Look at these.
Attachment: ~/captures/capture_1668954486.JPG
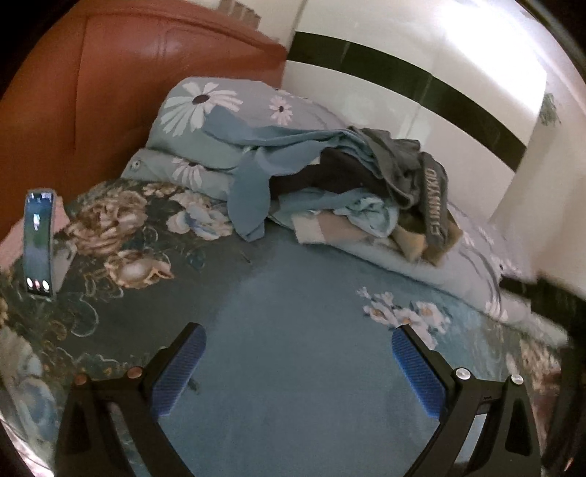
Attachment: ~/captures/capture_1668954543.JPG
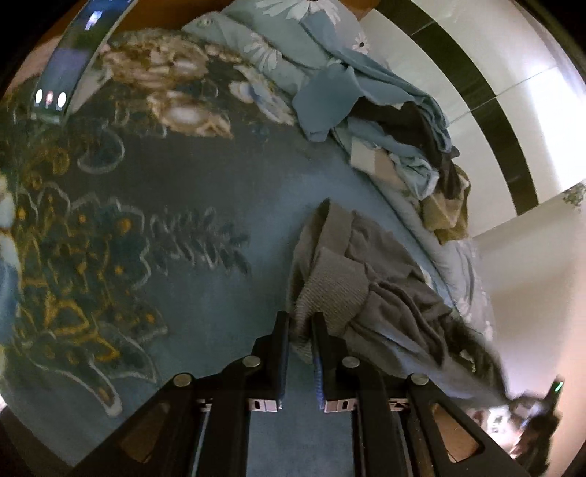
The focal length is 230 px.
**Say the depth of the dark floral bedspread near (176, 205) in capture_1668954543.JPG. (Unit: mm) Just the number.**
176

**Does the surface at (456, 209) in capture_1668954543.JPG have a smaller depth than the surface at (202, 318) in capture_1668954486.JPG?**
no

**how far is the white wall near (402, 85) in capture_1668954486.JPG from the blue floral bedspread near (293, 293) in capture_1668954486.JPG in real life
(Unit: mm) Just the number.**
1940

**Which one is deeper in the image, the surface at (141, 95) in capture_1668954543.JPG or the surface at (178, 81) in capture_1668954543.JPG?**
surface at (178, 81) in capture_1668954543.JPG

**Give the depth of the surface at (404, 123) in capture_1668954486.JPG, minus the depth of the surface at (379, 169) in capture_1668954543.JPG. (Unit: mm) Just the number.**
877

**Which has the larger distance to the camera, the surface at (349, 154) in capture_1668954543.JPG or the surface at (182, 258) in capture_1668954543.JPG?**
surface at (349, 154) in capture_1668954543.JPG

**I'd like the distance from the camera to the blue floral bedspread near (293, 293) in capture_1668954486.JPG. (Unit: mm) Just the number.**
361

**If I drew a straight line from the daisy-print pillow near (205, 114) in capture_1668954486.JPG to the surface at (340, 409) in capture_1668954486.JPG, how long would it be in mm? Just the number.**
640

